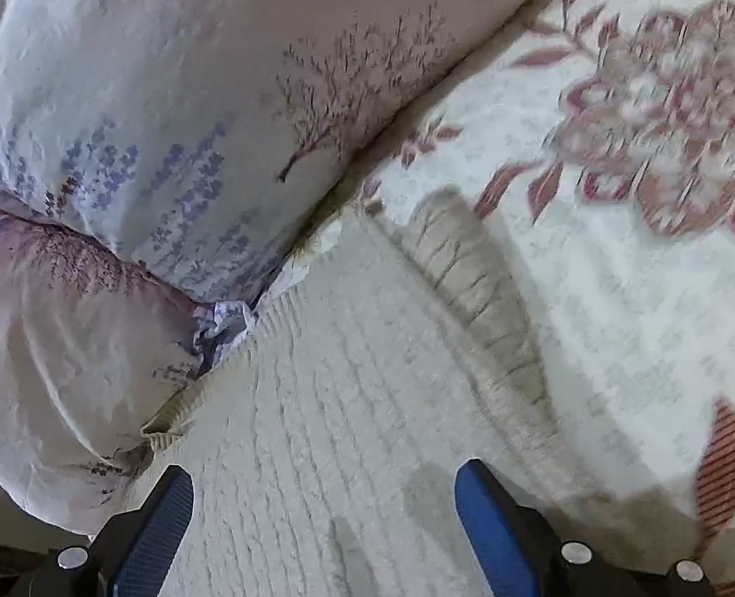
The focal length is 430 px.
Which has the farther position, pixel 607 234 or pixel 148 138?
pixel 148 138

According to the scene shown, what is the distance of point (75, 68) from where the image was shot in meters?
0.173

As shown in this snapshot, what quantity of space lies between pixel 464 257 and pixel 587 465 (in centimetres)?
9.7

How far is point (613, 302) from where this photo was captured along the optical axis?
122 mm

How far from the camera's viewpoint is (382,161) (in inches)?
9.81

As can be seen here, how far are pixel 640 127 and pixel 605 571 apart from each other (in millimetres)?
148

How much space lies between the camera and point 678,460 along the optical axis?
87 mm

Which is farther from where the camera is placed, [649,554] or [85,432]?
[85,432]

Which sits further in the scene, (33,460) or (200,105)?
(33,460)

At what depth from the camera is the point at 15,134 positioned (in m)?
0.197

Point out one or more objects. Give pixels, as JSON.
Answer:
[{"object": "cream knitted garment", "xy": [326, 433]}, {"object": "floral bedspread", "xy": [709, 321]}]

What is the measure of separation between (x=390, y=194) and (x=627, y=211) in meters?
0.130

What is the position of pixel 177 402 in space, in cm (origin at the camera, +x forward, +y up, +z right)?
(34.1, -8.8, -16.5)

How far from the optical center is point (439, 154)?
8.32 inches

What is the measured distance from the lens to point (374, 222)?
22.9 centimetres

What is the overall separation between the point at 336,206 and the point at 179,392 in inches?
8.27

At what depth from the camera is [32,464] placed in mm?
345

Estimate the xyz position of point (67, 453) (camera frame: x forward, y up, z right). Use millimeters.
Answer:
(351, -154, -315)
